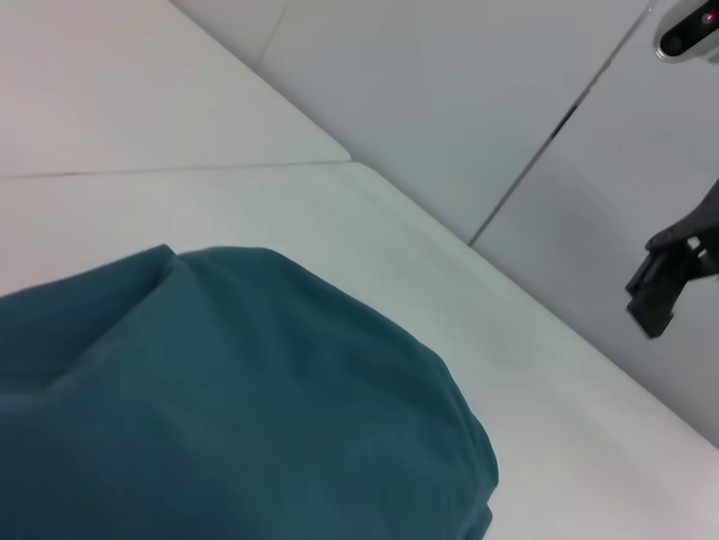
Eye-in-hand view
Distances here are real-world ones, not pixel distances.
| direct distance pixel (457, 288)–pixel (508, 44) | 0.296 m |
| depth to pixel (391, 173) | 0.879 m |
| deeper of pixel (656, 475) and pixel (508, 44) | pixel (508, 44) |
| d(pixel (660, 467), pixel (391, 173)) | 0.457 m |
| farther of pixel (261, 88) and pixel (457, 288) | pixel (261, 88) |
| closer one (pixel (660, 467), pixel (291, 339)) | pixel (291, 339) |
